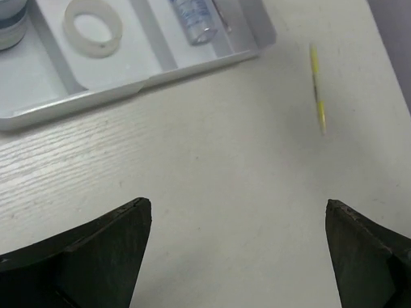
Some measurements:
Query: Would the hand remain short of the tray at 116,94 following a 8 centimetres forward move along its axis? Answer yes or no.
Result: Yes.
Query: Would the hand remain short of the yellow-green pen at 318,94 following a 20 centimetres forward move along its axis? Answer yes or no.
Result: Yes.
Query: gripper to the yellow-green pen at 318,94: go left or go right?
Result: Right.
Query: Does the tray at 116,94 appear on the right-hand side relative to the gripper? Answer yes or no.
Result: No.
